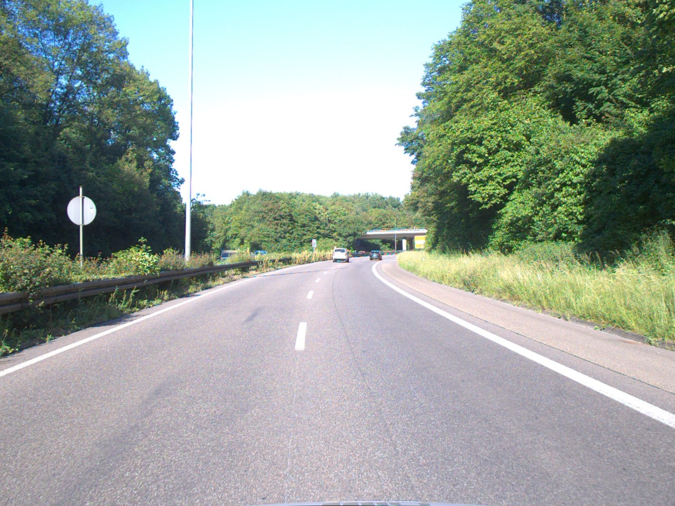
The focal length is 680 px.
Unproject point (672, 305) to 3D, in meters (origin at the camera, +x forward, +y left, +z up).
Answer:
(13.41, -6.60, -0.98)

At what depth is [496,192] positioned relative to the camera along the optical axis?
121ft

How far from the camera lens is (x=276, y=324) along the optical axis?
14.4m

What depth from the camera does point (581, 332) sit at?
13891mm

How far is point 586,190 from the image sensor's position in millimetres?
26371

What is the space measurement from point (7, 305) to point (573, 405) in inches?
340

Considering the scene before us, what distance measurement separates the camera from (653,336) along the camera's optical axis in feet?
42.3

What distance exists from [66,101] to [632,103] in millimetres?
58099

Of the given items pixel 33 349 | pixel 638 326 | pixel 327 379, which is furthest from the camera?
pixel 638 326

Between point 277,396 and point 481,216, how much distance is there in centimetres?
3916

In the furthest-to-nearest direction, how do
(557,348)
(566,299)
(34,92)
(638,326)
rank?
(34,92) → (566,299) → (638,326) → (557,348)

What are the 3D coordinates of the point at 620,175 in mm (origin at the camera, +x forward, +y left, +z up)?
(23546, -9813, 2553)

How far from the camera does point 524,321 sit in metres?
16.0

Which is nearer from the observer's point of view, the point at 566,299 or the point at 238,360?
the point at 238,360

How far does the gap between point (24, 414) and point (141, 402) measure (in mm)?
1080

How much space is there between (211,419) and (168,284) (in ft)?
58.4

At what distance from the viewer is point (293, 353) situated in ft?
33.8

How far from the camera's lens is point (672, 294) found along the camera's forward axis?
44.1 feet

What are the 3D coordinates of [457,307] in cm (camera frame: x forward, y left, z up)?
(1982, -351, -152)

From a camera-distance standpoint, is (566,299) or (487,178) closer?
(566,299)

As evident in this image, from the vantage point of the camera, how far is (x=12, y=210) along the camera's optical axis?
4417 centimetres

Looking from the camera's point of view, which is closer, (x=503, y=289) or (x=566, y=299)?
(x=566, y=299)

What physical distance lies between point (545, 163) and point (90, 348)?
998 inches
